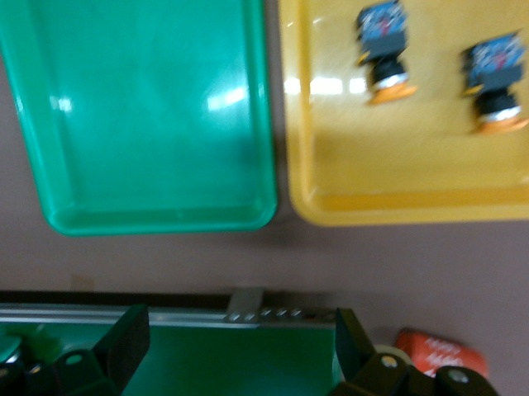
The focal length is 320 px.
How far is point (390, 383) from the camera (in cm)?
9.4
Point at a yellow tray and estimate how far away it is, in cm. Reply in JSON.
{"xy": [405, 161], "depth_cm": 31.6}
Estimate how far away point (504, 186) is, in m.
0.31
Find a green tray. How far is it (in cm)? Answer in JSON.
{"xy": [140, 95], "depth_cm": 32.3}
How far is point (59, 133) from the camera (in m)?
0.34
